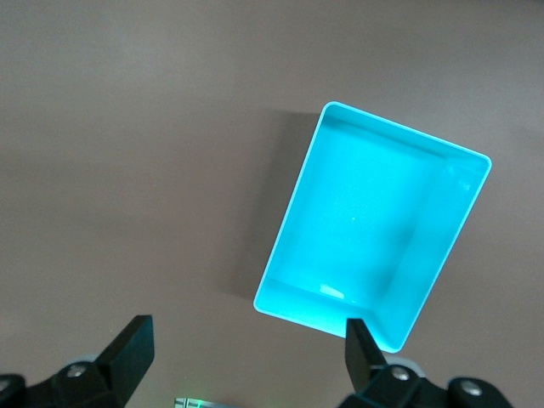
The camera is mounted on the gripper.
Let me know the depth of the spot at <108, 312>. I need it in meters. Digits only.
0.618
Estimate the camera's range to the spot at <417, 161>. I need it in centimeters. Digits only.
53.7
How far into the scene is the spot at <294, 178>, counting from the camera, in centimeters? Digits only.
54.9
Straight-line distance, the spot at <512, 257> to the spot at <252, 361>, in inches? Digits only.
20.0
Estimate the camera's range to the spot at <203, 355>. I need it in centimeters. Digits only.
63.5
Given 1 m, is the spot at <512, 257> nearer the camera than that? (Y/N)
Y
